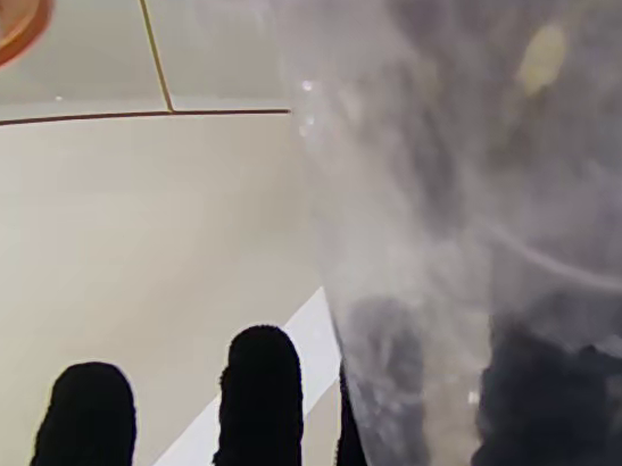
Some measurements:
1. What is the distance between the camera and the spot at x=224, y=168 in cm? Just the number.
42.0
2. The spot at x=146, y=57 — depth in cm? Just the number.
40.8
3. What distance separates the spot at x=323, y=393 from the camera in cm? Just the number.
40.1
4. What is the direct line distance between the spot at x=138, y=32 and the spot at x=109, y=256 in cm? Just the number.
13.9
